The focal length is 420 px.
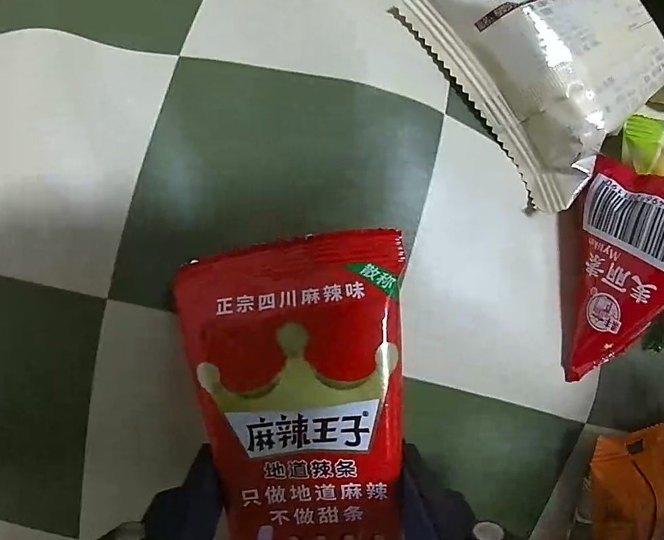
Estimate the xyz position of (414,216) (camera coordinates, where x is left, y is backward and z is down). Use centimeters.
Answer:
(-2.3, -11.4, -1.5)

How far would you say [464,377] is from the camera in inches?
4.51

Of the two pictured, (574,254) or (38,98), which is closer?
(38,98)

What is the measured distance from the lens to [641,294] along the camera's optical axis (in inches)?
4.11

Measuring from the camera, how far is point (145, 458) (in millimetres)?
99

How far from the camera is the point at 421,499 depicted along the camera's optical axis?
85 millimetres

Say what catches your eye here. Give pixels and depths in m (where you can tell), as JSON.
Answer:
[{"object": "white wrapper", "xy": [538, 68], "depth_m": 0.108}, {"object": "red spicy-strip packet", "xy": [303, 426], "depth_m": 0.094}, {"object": "orange packet", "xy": [633, 486]}]

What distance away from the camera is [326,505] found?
93 millimetres

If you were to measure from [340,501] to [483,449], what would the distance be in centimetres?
5.1

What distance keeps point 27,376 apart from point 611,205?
0.610 ft

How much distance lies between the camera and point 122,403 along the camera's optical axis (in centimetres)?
9.9

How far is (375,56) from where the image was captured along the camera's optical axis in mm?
114

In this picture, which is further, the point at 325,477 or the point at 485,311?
the point at 485,311

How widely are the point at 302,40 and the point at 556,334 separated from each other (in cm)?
11.9

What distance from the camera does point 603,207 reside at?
0.113m

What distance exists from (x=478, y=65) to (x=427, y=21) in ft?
0.069

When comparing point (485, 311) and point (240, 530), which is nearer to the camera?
point (240, 530)

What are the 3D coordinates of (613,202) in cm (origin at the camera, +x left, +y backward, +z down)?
(-9.2, -11.2, -2.6)
